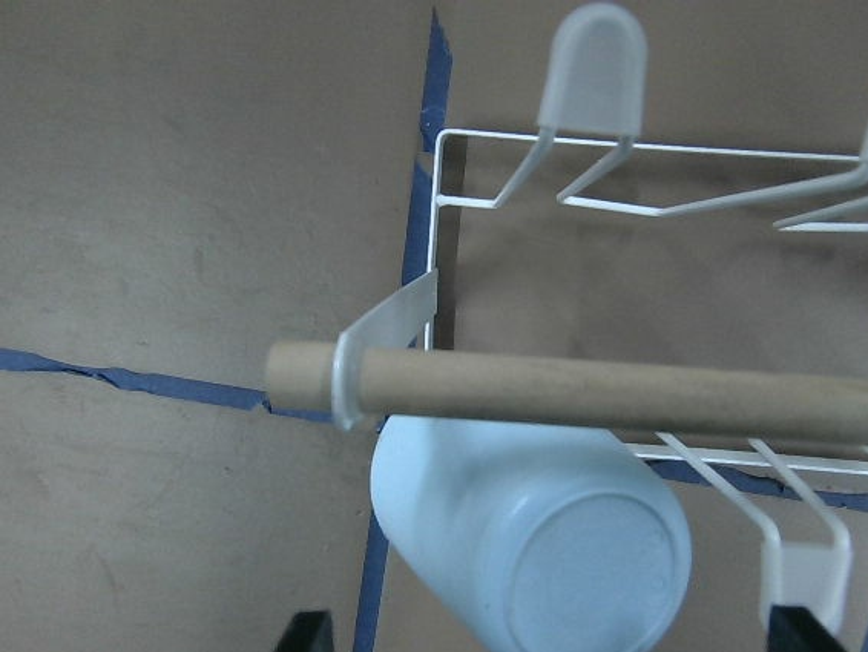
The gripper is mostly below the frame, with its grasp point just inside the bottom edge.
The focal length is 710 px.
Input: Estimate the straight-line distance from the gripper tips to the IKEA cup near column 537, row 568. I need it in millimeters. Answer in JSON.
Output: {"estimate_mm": 16}
